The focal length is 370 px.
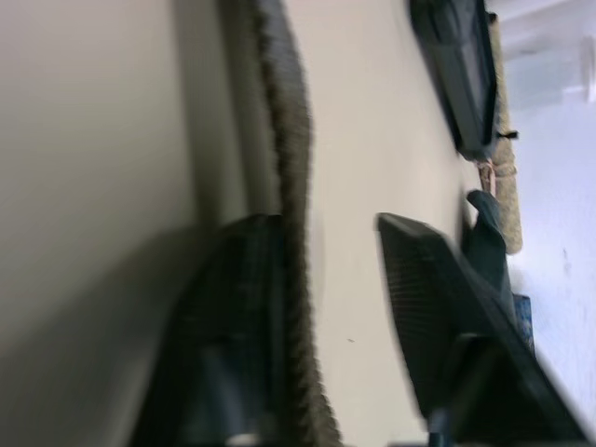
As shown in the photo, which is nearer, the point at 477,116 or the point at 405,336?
the point at 405,336

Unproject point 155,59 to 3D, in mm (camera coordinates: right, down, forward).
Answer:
(-32, -37, 82)

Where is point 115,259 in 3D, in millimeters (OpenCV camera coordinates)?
(-35, 7, 70)

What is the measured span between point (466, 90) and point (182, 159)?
31.1 centimetres

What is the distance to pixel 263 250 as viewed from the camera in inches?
2.80

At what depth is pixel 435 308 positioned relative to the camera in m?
0.065

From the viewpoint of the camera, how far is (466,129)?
1.226ft

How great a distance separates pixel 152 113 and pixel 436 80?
31.1 centimetres

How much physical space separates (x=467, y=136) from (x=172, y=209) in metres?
0.375

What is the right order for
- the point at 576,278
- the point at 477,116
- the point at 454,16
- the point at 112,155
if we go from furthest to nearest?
the point at 576,278, the point at 477,116, the point at 454,16, the point at 112,155

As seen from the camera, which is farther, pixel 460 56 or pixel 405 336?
pixel 460 56

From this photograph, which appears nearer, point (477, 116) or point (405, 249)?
point (405, 249)

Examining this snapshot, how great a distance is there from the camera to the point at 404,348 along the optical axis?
0.080m

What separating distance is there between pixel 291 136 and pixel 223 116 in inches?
0.85

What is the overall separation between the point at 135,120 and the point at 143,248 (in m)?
0.027

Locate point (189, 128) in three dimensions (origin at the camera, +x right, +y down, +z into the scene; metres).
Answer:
(-0.026, -0.023, 0.088)

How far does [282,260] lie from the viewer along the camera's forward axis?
0.079 metres

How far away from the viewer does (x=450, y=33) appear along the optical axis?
10.45 inches

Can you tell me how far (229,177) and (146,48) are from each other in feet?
0.115

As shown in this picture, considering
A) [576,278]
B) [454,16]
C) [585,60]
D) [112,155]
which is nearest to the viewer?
[112,155]

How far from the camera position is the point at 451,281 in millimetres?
64

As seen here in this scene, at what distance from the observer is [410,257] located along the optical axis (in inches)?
2.99

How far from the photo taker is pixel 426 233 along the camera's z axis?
0.078 m
